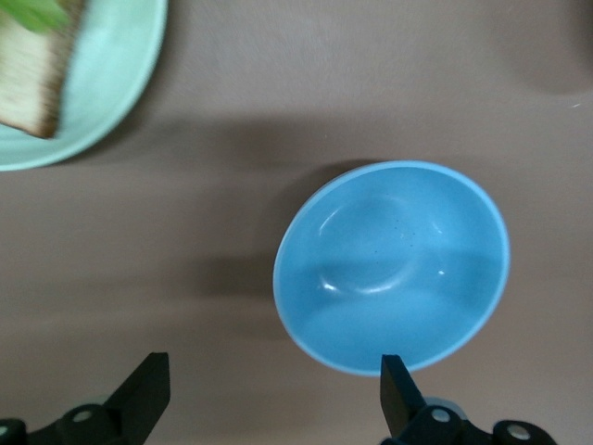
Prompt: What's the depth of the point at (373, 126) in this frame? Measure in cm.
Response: approx. 23 centimetres

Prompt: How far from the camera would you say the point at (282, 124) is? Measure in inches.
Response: approx. 9 inches

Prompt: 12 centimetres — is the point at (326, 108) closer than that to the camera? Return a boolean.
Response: false

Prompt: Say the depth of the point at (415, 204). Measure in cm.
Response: approx. 22 centimetres

